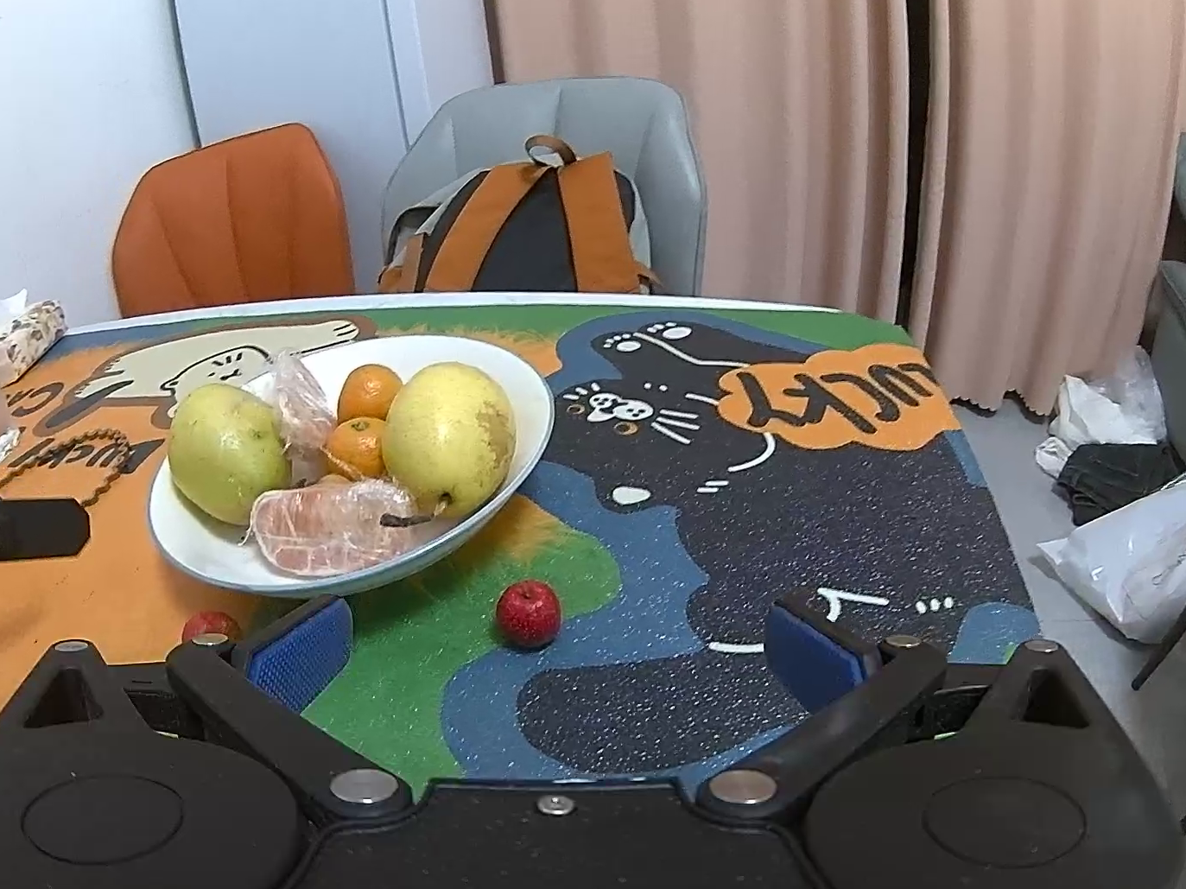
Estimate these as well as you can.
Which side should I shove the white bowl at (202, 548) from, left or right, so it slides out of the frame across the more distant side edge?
left
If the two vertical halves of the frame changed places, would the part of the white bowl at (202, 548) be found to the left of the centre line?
no
